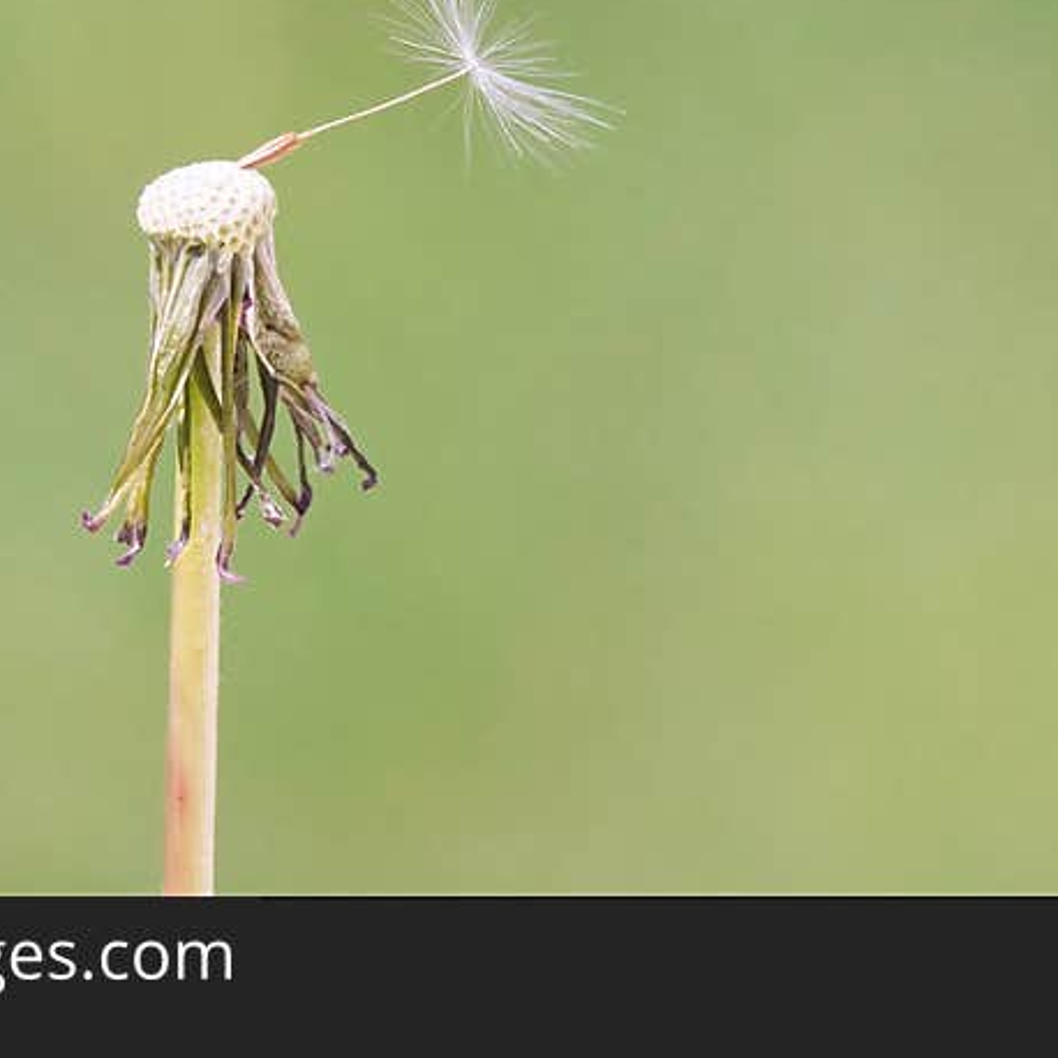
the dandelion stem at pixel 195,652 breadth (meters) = 0.003
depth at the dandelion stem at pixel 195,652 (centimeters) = 21.6
